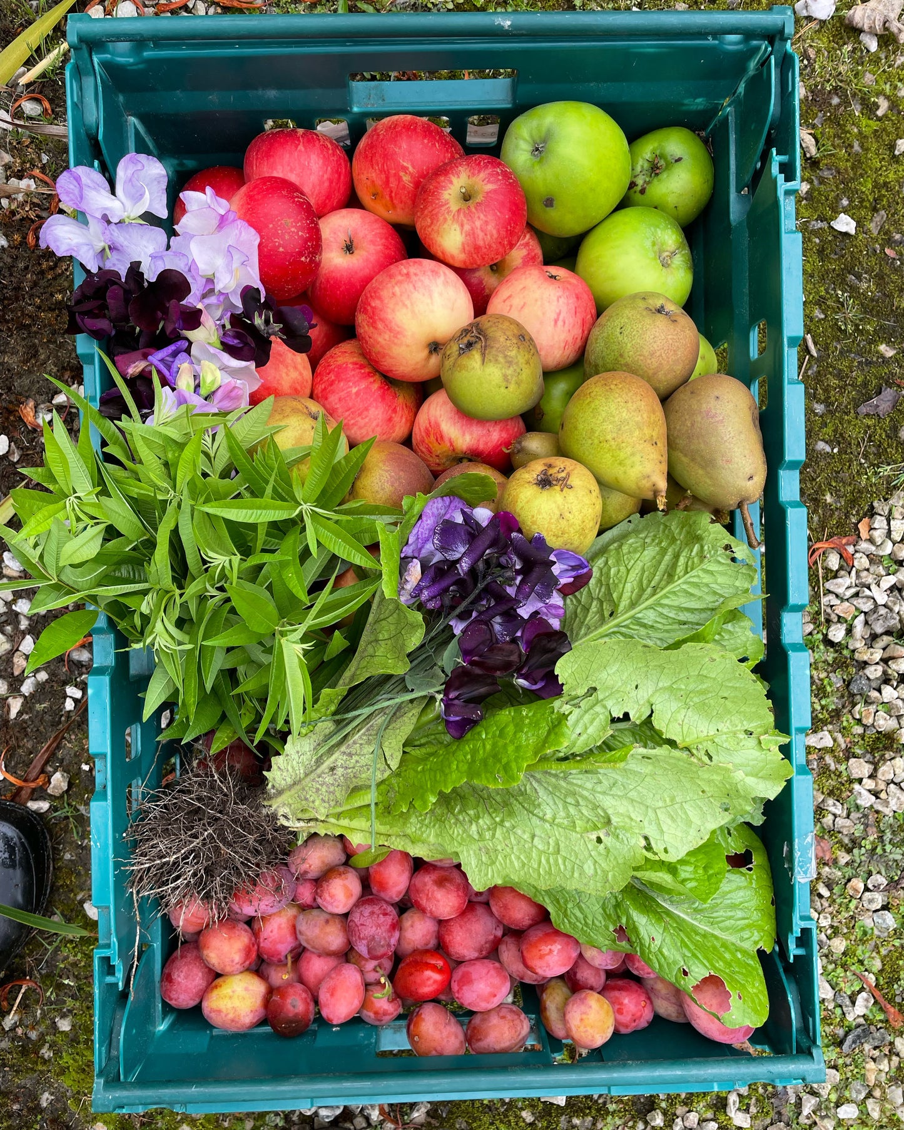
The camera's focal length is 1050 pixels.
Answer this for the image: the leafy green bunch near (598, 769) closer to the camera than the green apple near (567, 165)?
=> Yes.
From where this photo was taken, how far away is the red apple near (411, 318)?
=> 59.0 centimetres.
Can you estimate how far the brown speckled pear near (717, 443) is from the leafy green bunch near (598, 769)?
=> 19.1 centimetres.
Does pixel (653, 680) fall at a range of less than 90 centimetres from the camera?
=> Yes.
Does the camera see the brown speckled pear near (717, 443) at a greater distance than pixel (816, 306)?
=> No.
